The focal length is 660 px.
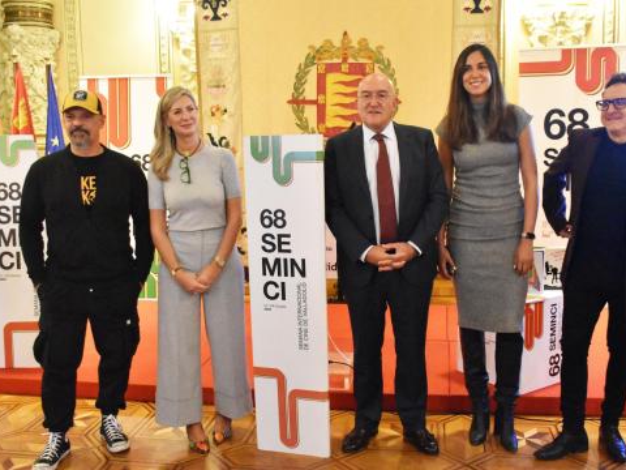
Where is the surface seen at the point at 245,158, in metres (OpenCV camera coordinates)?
(-0.27, -0.31, 2.72)

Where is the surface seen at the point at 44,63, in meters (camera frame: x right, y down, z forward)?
(-2.36, -1.51, 5.94)

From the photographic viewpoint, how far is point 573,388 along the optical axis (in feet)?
8.85

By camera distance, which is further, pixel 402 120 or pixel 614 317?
pixel 402 120

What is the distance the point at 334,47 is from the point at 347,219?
8.51 ft

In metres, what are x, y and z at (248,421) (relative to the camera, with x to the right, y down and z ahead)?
(-0.32, 0.91, 3.27)

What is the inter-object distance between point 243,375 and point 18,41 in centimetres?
430

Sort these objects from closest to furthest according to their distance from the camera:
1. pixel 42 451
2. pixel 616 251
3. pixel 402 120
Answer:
pixel 616 251
pixel 42 451
pixel 402 120

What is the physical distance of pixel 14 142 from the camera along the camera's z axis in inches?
144

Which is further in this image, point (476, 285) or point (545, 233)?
point (545, 233)

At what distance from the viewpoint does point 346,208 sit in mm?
2751

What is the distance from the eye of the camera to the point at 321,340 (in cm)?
270

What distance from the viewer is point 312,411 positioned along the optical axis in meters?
2.73

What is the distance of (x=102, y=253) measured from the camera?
2.75 metres

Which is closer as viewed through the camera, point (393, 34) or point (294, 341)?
point (294, 341)

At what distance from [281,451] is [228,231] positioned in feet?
3.13

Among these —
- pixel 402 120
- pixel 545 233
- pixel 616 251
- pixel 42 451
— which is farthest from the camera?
pixel 402 120

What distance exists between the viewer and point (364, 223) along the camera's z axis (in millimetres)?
2690

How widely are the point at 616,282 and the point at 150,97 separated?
3.23 m

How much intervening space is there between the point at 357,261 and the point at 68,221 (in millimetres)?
1186

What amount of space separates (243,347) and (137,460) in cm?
67

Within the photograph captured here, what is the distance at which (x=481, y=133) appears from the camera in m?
2.68

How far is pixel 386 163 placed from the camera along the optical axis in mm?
2684
